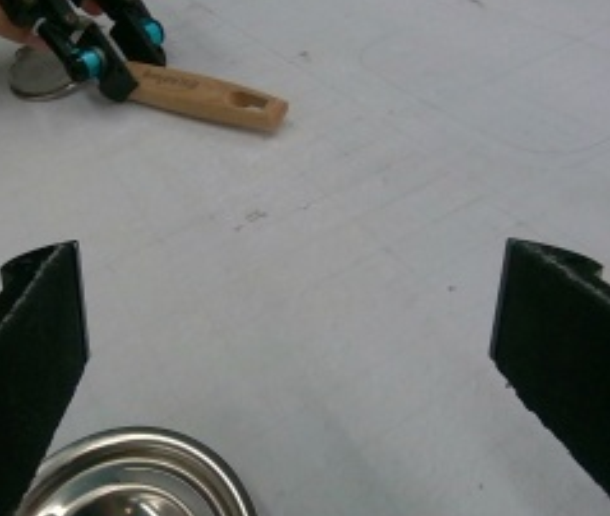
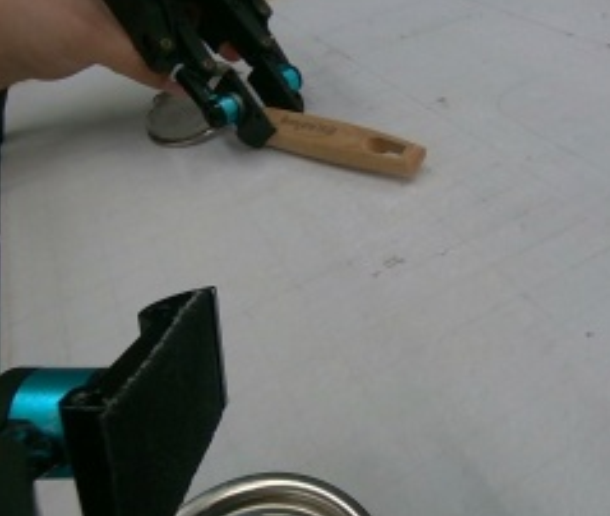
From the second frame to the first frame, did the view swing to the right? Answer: Yes.
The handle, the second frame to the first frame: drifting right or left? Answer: Left.
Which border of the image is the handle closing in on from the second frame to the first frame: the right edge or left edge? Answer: Left edge.
